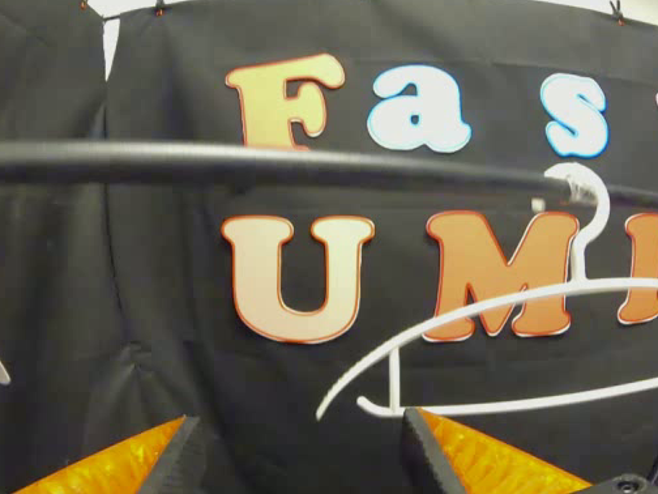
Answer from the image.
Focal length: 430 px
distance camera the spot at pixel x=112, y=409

76.1 centimeters

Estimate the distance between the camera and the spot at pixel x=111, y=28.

94.9 centimeters

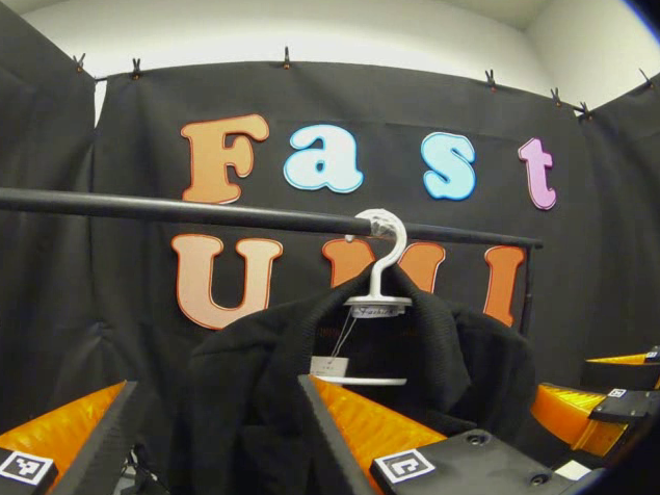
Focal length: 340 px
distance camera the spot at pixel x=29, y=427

5.9 centimeters

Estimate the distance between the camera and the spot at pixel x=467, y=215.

93.6 centimeters

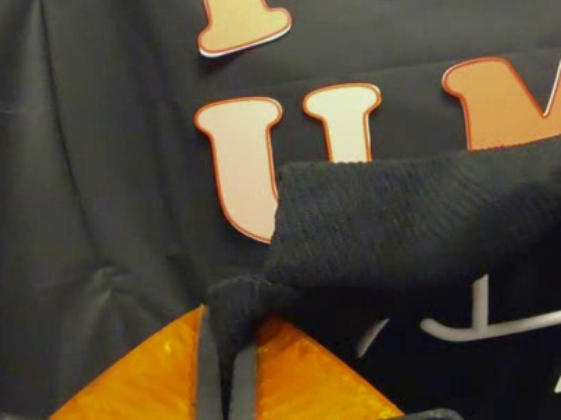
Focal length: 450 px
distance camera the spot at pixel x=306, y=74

70.4 centimeters

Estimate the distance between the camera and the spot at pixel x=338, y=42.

68.9 centimeters

